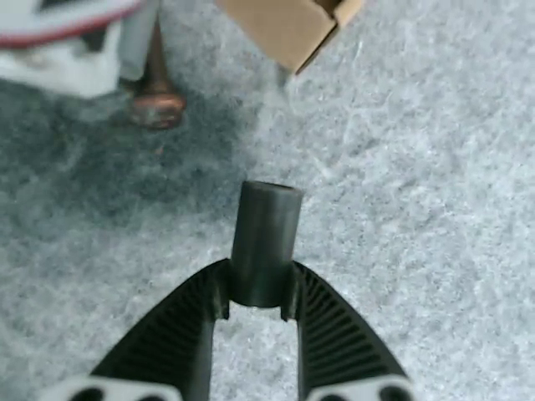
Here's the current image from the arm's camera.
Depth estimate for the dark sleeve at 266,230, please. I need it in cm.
About 11 centimeters.

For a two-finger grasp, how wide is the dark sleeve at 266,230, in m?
About 0.02 meters.

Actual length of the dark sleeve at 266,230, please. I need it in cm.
About 4 centimeters.

